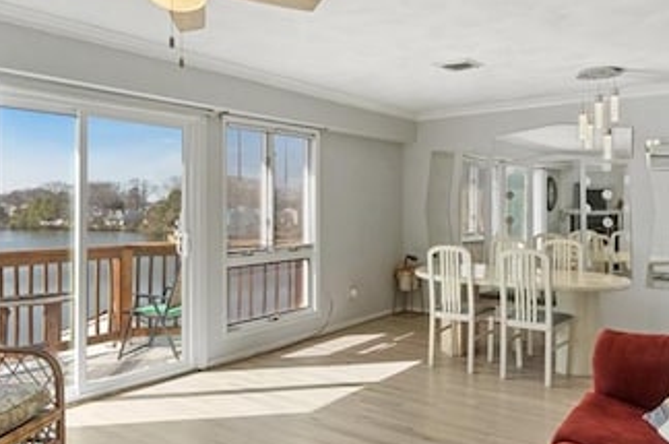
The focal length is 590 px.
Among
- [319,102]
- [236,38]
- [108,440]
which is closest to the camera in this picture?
[108,440]

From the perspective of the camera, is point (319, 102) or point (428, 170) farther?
point (428, 170)

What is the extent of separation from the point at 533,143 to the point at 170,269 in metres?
3.91

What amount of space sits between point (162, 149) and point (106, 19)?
1.16 m

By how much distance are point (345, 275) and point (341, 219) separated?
61cm

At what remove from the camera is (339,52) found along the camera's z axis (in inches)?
168

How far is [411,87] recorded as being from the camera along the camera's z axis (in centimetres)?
550

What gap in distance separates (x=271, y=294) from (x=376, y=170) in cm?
206

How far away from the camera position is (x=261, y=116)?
503 centimetres

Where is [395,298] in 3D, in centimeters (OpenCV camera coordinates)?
(74, 92, 710)

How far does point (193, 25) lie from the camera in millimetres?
2489

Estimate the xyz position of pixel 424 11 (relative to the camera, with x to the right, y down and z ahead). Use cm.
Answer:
(52, -120, 335)

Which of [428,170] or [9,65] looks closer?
[9,65]

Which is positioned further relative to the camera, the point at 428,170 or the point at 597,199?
the point at 428,170

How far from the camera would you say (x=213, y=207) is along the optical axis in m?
4.81

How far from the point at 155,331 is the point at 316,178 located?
2.15 m

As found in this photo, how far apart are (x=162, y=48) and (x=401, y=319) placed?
160 inches

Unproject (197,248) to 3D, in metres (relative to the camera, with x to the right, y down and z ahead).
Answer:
(-1.08, 0.21, 4.67)

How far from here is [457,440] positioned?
3.25 metres

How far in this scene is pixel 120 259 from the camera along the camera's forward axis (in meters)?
4.32

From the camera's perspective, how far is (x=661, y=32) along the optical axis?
147 inches

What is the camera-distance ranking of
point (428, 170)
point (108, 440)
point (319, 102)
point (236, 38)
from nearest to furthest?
point (108, 440) → point (236, 38) → point (319, 102) → point (428, 170)

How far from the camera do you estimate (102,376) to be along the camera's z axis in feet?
13.8
